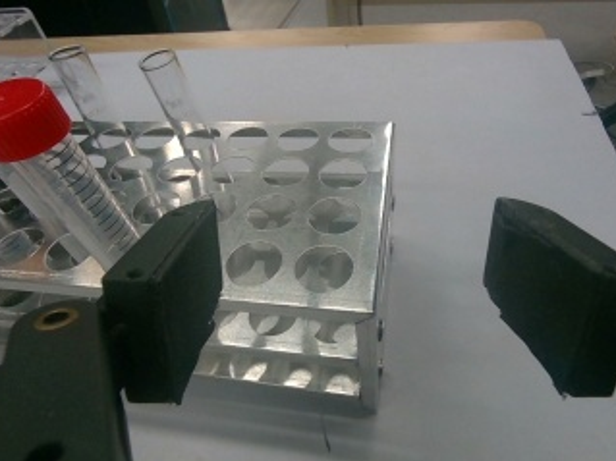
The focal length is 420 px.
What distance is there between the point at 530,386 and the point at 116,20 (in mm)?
1623

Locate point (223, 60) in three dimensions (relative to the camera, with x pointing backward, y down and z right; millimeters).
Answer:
(-428, -172, -86)

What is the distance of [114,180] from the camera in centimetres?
18.1

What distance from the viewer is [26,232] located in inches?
6.58

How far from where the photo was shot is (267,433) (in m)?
0.172

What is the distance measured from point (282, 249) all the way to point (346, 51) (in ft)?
1.076

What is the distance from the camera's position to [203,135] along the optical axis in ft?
0.641

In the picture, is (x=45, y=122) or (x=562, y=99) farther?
(x=562, y=99)

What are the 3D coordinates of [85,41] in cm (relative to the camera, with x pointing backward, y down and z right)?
(-57.7, -25.6, -30.0)

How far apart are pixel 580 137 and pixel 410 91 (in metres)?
0.132

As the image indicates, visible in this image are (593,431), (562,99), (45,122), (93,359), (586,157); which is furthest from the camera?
(562,99)

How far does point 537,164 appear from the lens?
0.863 feet

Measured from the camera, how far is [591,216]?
0.228 metres

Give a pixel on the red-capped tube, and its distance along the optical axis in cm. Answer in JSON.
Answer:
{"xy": [60, 182], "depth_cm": 11.5}

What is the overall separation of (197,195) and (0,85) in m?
0.073

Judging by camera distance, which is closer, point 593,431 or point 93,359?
point 93,359

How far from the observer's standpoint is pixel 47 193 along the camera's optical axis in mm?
116

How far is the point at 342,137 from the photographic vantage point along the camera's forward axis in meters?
0.187
